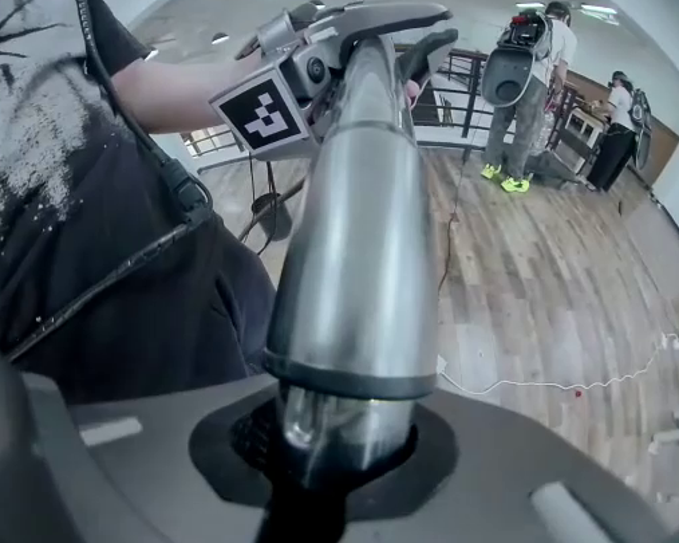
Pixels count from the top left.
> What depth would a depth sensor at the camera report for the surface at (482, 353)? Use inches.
About 31.4 inches.
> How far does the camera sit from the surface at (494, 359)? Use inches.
About 30.3 inches.
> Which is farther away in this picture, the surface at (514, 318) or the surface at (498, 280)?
The surface at (498, 280).
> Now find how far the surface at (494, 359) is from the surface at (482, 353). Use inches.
About 2.7 inches.
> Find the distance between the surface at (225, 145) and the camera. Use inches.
About 86.2 inches.
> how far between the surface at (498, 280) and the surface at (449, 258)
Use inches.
About 12.5 inches.
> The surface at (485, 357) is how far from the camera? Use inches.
About 30.9 inches.
